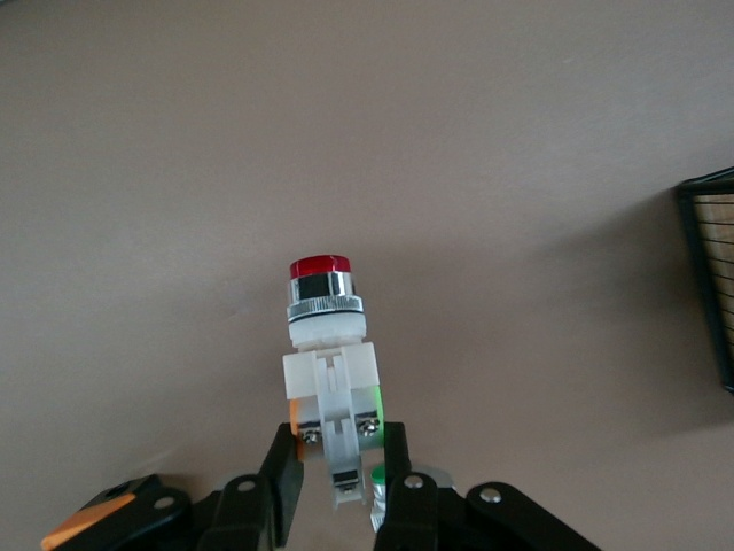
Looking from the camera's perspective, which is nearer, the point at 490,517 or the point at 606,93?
the point at 490,517

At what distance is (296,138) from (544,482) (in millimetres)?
339

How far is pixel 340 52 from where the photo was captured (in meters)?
0.329

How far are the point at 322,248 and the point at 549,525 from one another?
282mm

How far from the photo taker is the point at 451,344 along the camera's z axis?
0.352m

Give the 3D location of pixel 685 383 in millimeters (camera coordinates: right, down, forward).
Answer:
(234, 77, 328)

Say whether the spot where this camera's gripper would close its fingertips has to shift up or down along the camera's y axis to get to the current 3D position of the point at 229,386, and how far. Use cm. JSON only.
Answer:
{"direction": "down", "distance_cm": 3.1}

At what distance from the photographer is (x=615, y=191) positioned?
314mm

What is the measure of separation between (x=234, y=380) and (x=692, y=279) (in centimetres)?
36.8

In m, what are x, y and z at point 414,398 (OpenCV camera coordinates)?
(0.036, 0.097, 0.365)

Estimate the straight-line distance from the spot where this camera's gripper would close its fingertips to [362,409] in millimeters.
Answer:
16

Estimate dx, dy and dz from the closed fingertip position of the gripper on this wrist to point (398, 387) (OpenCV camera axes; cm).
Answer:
(3.3, 2.5, 20.1)

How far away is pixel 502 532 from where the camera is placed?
0.318 feet

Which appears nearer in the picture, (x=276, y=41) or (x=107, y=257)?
(x=276, y=41)

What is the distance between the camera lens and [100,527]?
100 mm

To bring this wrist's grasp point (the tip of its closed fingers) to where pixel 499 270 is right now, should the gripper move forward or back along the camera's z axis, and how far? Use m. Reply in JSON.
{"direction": "forward", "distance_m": 0.172}

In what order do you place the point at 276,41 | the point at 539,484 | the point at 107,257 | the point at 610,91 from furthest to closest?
the point at 107,257 > the point at 539,484 > the point at 276,41 > the point at 610,91

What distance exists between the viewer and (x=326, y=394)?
0.165 metres

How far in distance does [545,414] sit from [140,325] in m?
0.353

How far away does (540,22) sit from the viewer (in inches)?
11.99

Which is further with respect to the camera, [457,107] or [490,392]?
[490,392]

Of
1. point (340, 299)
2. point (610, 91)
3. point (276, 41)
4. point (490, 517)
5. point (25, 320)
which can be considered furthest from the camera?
point (25, 320)

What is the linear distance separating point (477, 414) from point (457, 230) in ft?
0.491

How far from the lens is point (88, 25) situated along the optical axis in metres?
0.358

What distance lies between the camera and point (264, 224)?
36.1cm

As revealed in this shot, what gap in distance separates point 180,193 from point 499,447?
33.5 centimetres

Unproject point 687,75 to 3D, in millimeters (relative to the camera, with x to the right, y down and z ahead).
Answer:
(212, -137, 295)
